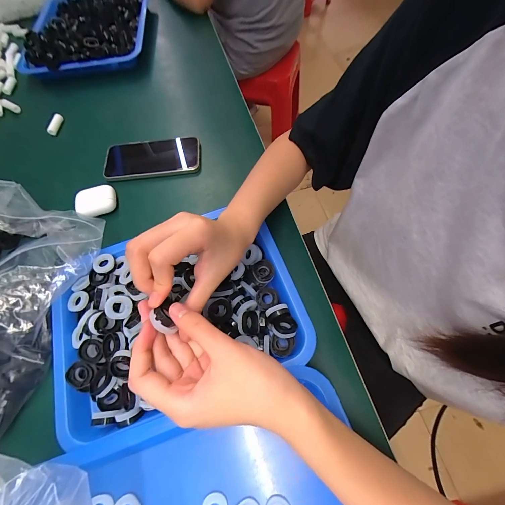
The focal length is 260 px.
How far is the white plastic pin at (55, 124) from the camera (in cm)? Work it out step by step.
Opposite edges: (60, 114), (50, 135)
Physical size ~ 4.4 cm
Size in pixels = sqrt((60 - 50)**2 + (135 - 114)**2) = 23 px
Depth = focal length * physical size / size in pixels = 260 * 4.4 / 23 = 49.7 cm
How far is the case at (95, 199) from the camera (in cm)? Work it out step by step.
Opposite edges: (74, 201), (117, 201)
Physical size ~ 6.6 cm
Size in pixels = 117 - 74 = 43 px
Depth = focal length * physical size / size in pixels = 260 * 6.6 / 43 = 39.9 cm
